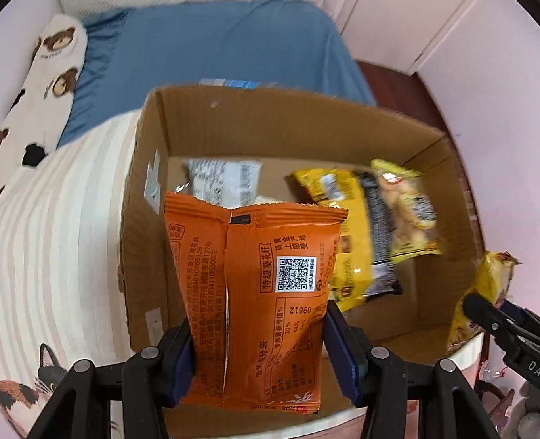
Can you tell me which is farther away, point (x=357, y=388) or point (x=218, y=312)?
(1) point (x=357, y=388)
(2) point (x=218, y=312)
Answer:
2
Can you tell me which is farther away, point (x=201, y=232) or point (x=344, y=234)?
(1) point (x=201, y=232)
(2) point (x=344, y=234)
Answer:
2
Can you tell me which is farther away, point (x=349, y=381) or point (x=440, y=340)?
(1) point (x=349, y=381)
(2) point (x=440, y=340)
Answer:
2
the depth at point (x=162, y=212)?
(1) 92.5 centimetres
(2) 44.8 centimetres
(3) 21.7 centimetres
Answer:
3
